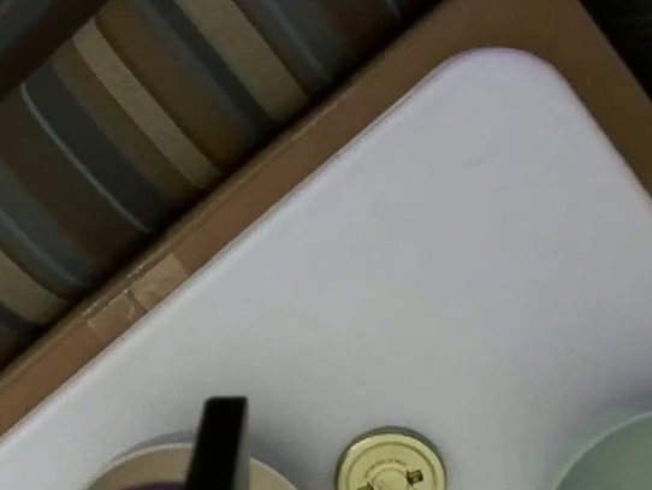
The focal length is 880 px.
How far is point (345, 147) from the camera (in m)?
0.503
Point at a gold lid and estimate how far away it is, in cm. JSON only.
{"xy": [391, 482], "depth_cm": 53.8}
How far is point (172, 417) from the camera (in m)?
0.536
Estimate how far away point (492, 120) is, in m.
0.488
